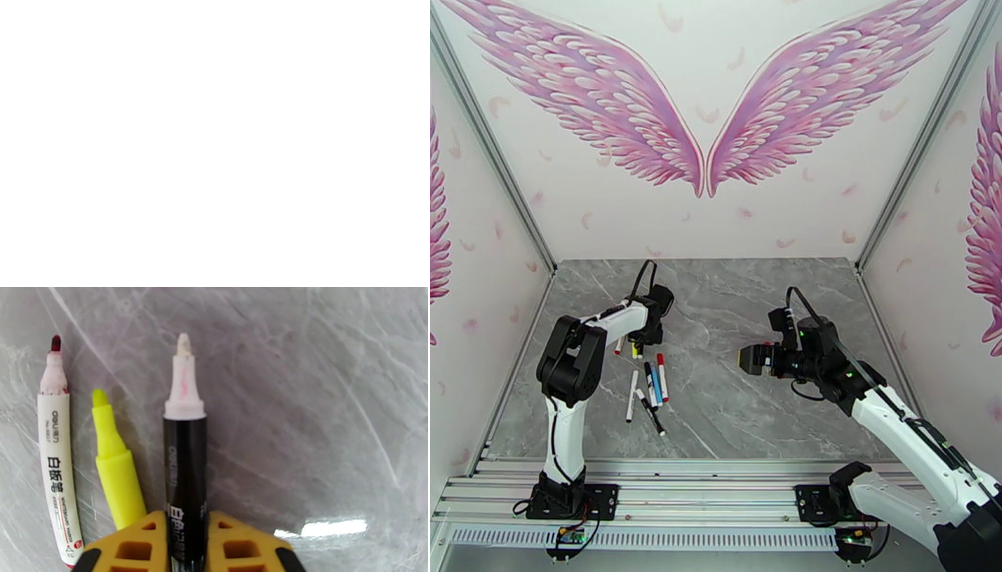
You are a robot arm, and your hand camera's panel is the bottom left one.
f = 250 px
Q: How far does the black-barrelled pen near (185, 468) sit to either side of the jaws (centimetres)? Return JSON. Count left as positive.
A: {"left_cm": 0.4}
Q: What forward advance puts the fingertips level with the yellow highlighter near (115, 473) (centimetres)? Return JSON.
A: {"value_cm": 0.8}
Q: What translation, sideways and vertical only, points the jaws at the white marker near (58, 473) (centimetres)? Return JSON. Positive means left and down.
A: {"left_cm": 6.3, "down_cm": -1.0}
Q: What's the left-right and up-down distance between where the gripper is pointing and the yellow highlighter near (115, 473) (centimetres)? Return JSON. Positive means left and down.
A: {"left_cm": 3.1, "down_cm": -1.9}
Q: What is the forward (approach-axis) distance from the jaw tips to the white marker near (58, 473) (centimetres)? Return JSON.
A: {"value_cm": 1.3}
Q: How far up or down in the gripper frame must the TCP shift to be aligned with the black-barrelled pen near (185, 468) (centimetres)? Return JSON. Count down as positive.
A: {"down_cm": -3.3}
